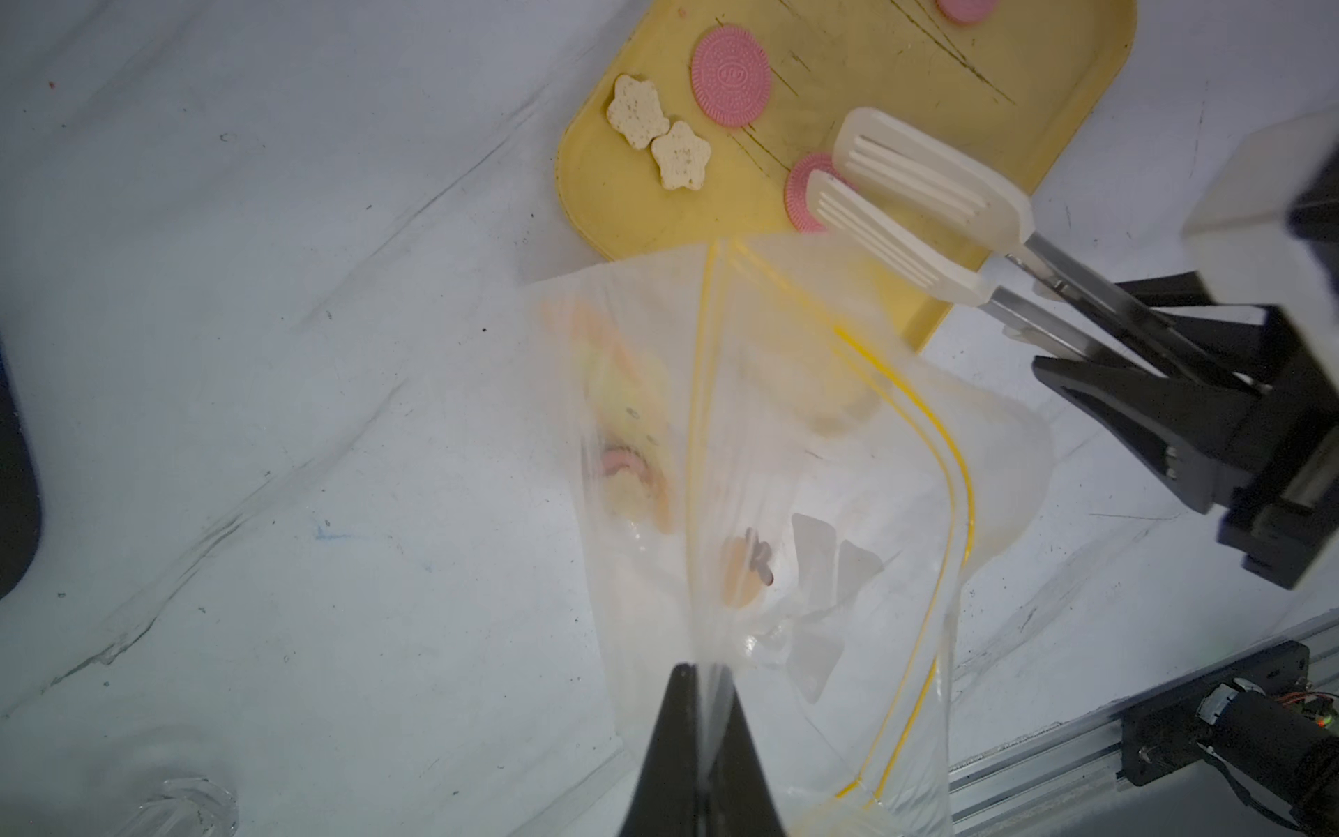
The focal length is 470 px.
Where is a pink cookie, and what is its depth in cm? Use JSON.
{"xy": [732, 71], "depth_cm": 23.8}
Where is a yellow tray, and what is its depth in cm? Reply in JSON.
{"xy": [1001, 85], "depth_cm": 27.4}
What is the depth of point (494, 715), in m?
0.275
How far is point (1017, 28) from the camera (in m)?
0.269
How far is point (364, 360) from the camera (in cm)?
22.8
